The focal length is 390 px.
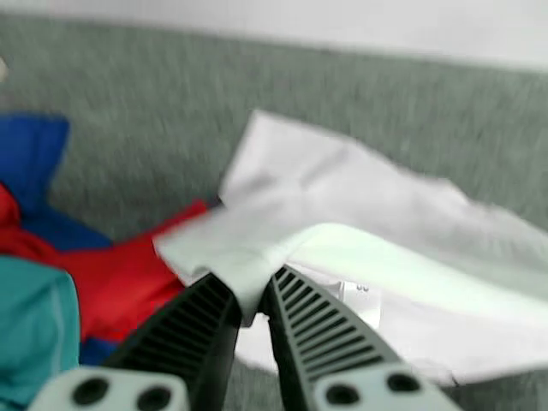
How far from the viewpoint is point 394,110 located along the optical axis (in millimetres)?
366

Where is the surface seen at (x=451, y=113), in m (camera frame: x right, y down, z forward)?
(0.172, -0.082, 0.364)

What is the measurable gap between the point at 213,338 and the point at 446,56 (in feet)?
1.28

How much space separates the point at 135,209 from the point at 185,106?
11.1cm

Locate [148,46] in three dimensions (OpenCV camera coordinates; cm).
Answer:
(-12.1, -15.8, 40.0)

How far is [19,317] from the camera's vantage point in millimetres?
270

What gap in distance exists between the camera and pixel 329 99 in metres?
0.38

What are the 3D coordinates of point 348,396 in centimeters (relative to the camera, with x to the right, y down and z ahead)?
(1.5, 3.7, 7.4)

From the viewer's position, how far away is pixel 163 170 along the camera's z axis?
1.168ft

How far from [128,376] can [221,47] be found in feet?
1.24

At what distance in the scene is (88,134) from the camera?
1.201ft

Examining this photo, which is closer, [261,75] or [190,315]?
[190,315]

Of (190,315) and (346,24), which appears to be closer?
(190,315)

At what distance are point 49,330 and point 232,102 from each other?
0.24 m

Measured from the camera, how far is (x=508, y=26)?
1.165 ft

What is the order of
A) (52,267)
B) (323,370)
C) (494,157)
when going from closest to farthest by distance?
(323,370), (52,267), (494,157)

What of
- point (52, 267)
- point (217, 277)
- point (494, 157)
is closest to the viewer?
point (217, 277)

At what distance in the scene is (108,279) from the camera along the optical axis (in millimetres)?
286

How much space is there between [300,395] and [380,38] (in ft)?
1.26

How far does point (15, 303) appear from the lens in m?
0.27

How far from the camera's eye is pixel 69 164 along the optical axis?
0.36 m

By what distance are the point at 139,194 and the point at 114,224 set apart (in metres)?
0.03

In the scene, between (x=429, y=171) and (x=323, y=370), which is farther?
(x=429, y=171)
